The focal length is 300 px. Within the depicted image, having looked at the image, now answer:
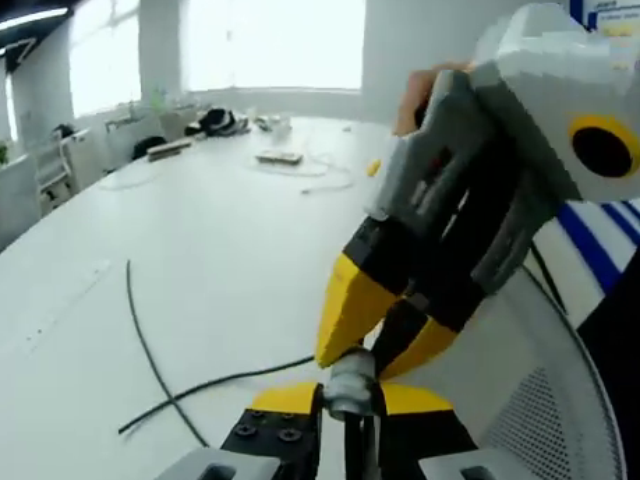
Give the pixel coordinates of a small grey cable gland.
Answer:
(350, 388)

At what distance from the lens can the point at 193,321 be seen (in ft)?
1.390

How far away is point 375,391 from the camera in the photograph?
10.4 cm

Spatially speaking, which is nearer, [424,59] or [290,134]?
[290,134]

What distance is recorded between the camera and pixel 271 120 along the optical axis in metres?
1.418

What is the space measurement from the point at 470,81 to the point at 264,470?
0.435 feet

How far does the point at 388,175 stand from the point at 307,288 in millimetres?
417

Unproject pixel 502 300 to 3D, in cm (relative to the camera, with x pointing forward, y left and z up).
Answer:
(21.8, -15.9, -5.3)

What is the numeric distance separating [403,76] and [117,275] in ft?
6.894

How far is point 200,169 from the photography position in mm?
987

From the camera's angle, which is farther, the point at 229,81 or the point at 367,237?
the point at 229,81

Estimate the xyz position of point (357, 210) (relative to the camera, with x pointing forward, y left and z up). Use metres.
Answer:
(0.745, -0.095, 0.077)

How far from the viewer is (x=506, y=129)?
90 mm

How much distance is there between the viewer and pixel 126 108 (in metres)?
2.352

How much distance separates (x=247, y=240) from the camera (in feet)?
2.015

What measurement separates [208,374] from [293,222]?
411 mm

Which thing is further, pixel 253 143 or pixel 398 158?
pixel 253 143

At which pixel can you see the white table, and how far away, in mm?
(174, 235), 627 mm

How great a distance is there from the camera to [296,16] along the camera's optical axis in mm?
1766
